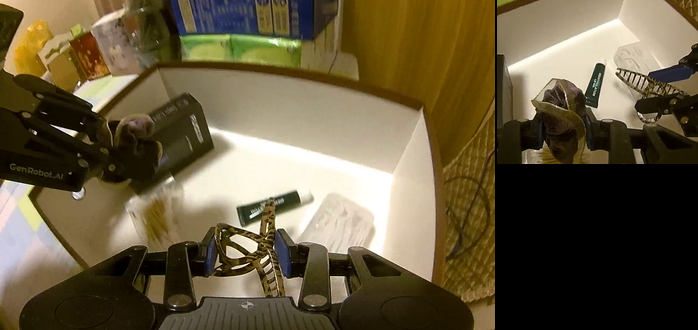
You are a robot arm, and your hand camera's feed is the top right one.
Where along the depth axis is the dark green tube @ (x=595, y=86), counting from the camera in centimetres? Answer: Roughly 29.3 centimetres.
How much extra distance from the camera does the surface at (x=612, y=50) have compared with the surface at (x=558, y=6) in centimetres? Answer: 8.8 centimetres, approximately.
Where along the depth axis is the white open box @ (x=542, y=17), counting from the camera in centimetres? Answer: Maybe 25.2 centimetres.
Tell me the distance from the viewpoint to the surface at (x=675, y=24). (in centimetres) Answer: Somewhere near 28.8 centimetres.
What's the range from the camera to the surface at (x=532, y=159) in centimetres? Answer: About 21.4 centimetres.
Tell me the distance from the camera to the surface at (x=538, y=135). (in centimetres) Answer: The depth is 10.1 centimetres.
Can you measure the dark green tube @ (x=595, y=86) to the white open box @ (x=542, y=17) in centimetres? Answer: Somewhere around 12.2 centimetres.
